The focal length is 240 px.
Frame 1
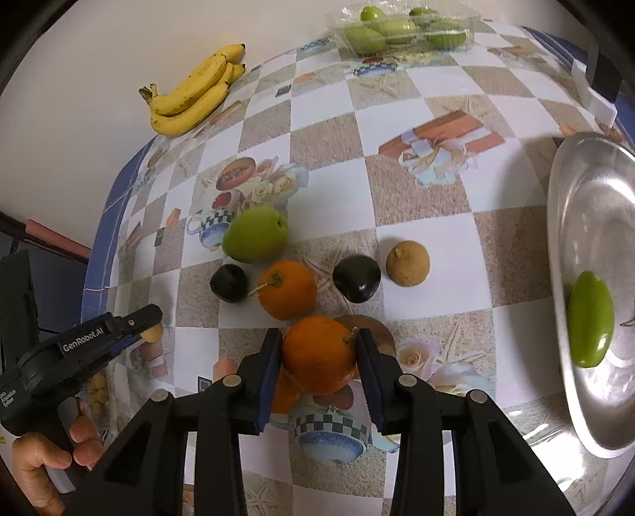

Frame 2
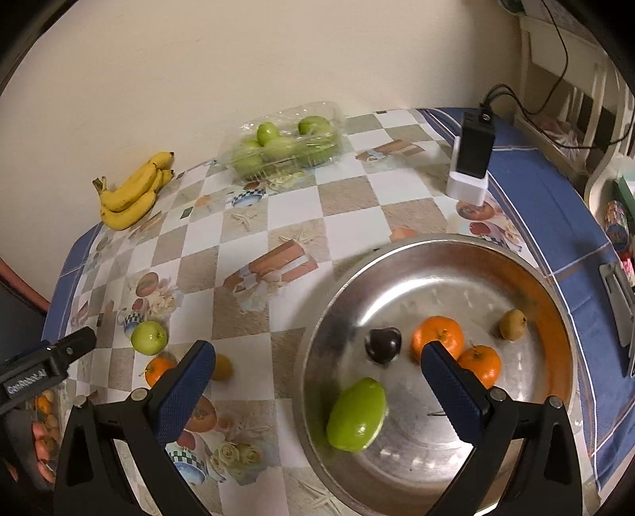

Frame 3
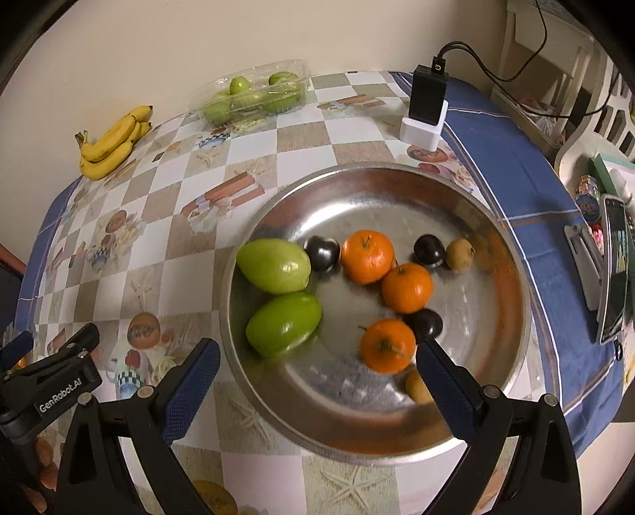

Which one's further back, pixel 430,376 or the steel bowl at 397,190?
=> steel bowl at 397,190
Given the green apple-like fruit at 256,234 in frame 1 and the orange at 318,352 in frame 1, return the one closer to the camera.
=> orange
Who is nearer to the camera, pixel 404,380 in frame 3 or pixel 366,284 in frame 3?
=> pixel 404,380 in frame 3
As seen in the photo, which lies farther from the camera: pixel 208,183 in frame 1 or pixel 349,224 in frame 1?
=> pixel 208,183 in frame 1
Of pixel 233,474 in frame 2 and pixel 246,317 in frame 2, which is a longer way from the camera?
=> pixel 246,317 in frame 2
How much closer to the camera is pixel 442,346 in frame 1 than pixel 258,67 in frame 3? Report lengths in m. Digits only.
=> 0.188
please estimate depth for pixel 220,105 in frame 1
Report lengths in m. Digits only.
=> 0.306
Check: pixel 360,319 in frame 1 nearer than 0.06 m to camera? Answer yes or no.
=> no
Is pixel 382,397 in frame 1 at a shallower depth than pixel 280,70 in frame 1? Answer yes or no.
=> yes
